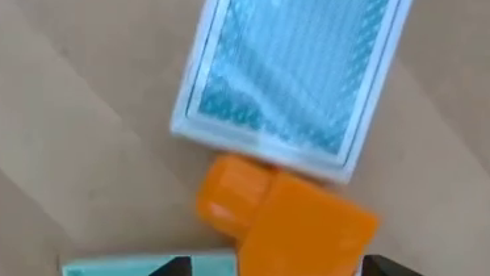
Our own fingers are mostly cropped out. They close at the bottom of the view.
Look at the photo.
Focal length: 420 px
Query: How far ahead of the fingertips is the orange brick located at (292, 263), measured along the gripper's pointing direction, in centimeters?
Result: 3.0 centimeters
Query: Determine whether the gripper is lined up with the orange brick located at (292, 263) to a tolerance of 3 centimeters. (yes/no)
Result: yes
